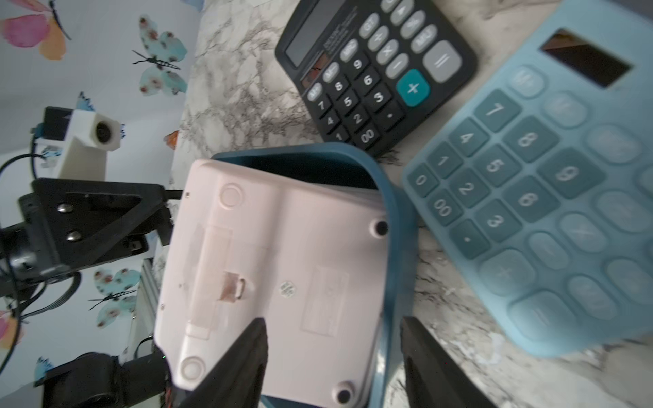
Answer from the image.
**At which pixel can you see the dark teal storage box, and how far away, in cm?**
(399, 247), 10.3 centimeters

**What is the distance that the fingertips are from the light blue calculator at (548, 177) (cm)?**
12.0 centimeters

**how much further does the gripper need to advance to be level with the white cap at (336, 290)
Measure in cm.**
I can't find the white cap in this picture.

**How far do I need to slide sideways to line up with the pink calculator at (269, 254) (cm)?**
Left: 3.3 centimeters

